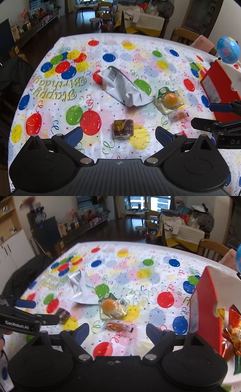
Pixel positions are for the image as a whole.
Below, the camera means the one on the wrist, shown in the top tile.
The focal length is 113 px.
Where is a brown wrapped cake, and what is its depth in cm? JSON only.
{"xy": [123, 128], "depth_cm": 18.4}
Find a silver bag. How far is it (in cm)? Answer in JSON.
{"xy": [120, 87], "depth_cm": 24.0}
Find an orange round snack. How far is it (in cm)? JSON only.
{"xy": [169, 100], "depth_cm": 22.3}
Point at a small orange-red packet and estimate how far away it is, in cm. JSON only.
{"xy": [180, 116], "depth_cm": 22.9}
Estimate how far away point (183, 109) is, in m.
0.249
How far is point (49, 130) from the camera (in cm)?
18.6
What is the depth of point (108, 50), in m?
0.349
